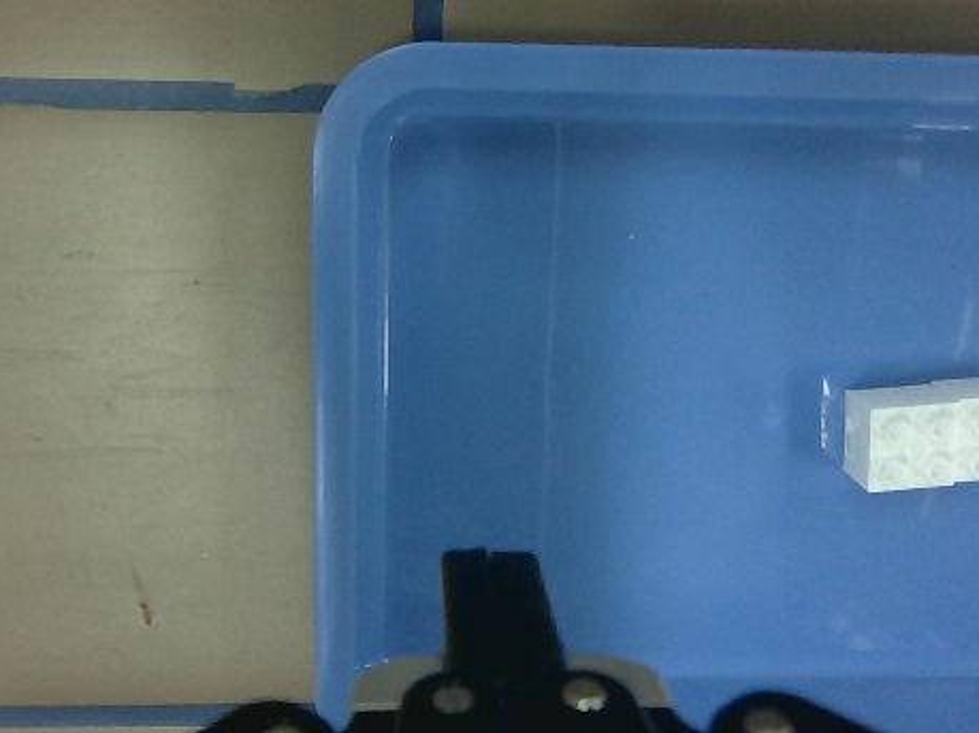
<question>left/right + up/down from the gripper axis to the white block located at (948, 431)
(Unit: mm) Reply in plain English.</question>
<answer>To line the gripper up with the white block located at (948, 431) in its own frame, it should move 175 mm right and 24 mm down.</answer>
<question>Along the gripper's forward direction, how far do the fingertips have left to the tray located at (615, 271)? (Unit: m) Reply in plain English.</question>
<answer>Only counting the approach direction, the tray located at (615, 271) is forward of the fingertip plane by 0.193 m.</answer>
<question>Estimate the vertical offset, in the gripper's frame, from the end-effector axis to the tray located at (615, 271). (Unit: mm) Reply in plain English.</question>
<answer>The TCP, moving up or down in the gripper frame to center on the tray located at (615, 271), needs to go 32 mm up.</answer>
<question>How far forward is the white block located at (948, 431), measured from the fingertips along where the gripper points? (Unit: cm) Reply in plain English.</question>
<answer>Counting only the direction the gripper points, the white block located at (948, 431) is ahead of the jaw tips by 18.7 cm.</answer>
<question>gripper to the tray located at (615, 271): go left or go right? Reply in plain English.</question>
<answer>The tray located at (615, 271) is positioned to the gripper's right.</answer>
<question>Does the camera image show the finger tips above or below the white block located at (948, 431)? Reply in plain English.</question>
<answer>In the camera image, the finger tips are below the white block located at (948, 431).</answer>
